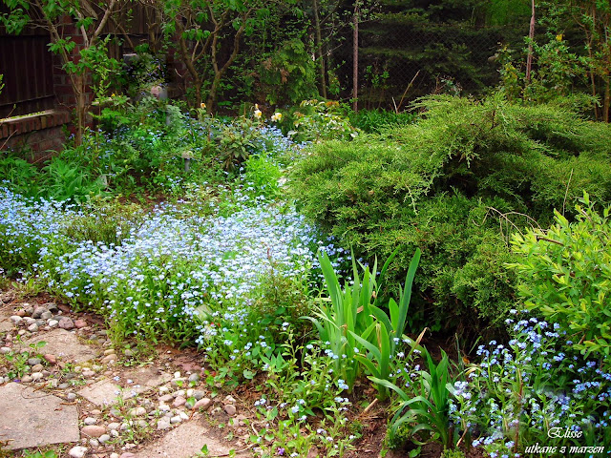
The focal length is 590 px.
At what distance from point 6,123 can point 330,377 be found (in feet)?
14.7

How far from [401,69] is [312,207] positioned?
24.3 feet

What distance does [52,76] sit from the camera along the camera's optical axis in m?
6.69

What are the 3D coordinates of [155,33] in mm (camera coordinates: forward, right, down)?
(8461, -2146, -2786)

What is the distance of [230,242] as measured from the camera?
13.2 feet

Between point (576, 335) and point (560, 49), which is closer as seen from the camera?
point (576, 335)

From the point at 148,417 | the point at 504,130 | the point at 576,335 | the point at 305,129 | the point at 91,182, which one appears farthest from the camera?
the point at 305,129

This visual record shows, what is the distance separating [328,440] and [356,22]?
8.50 m

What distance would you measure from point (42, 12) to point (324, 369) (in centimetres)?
546

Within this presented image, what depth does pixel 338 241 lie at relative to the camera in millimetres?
3949

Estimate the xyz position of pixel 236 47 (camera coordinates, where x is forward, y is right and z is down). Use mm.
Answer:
(8023, -937, -2461)

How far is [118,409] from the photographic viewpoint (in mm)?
2941

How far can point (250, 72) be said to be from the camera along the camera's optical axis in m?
9.13

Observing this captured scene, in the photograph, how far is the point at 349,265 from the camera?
385 cm

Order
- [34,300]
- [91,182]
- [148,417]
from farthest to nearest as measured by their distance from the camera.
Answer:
[91,182], [34,300], [148,417]

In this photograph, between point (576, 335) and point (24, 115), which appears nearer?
point (576, 335)

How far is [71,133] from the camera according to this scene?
679 cm

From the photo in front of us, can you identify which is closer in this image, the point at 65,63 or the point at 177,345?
the point at 177,345

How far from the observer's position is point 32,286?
413cm

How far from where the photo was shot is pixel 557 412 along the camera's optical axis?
2379 millimetres

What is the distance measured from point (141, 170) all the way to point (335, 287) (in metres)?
3.91

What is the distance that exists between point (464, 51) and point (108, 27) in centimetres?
593

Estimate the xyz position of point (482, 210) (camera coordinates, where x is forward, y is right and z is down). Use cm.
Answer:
(337, 101, -11)
